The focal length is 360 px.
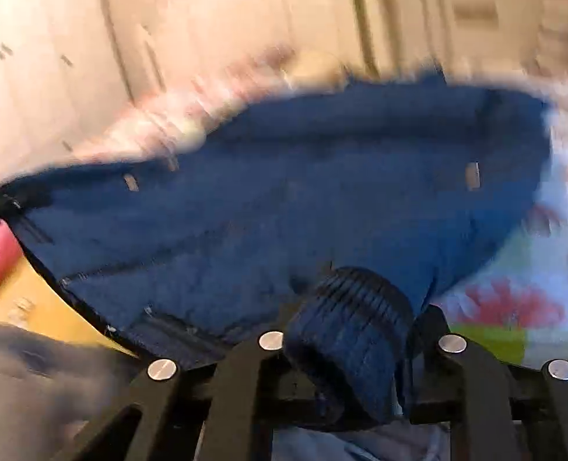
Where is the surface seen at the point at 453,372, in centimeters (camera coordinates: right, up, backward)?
(3.7, -3.4, -7.2)

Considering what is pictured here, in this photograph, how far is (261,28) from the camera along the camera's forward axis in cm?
151.4

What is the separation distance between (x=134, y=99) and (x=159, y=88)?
450 millimetres

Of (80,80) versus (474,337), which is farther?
(80,80)

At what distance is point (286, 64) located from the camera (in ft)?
4.403

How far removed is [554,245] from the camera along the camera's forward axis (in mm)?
234

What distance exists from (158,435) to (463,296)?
0.768 feet

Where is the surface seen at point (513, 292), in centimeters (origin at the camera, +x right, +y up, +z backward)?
(16.1, -5.0, -22.0)

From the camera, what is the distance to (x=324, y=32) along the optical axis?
4.507 feet

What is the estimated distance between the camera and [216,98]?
0.780 meters

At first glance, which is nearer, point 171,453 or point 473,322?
point 171,453

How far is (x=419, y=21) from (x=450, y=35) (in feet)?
0.445

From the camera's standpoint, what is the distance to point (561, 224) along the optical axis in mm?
246

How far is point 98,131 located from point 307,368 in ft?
9.031

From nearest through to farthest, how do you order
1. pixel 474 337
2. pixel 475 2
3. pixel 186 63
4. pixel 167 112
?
pixel 474 337 < pixel 167 112 < pixel 475 2 < pixel 186 63

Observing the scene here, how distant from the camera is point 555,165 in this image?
308 millimetres

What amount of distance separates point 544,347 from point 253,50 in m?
1.748

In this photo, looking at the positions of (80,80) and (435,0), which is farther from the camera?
(80,80)

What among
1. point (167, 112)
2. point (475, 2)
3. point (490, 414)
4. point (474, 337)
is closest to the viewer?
point (490, 414)

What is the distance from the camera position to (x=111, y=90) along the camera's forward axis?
2.347 metres

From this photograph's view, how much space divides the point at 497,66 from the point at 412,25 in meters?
0.382

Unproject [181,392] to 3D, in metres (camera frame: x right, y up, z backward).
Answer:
(-0.024, -0.036, -0.074)

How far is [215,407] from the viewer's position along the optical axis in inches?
2.60
